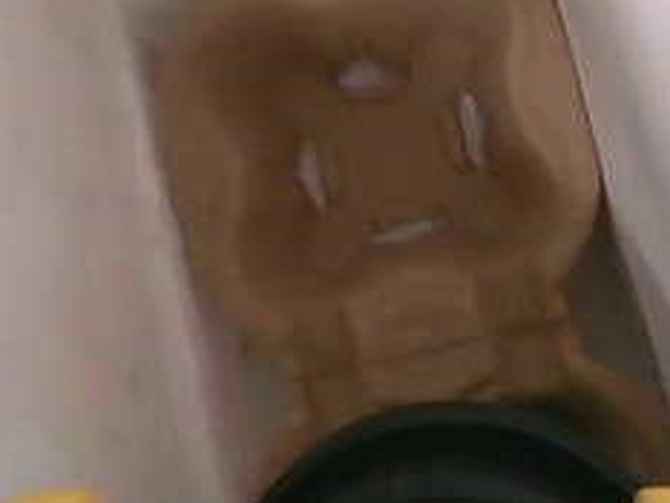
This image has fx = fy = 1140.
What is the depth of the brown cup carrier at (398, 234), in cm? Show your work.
Real size ≈ 10.5 cm
Opposite edges: (202, 288), (599, 180)
Size in pixels = √((599 − 202)² + (288 − 180)²) = 411 px
Distance = focal length × real size / size in pixels = 1140 × 10.5 / 411 = 29.1 cm
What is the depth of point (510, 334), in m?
0.280
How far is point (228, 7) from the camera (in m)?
0.295
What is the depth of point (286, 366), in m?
0.299
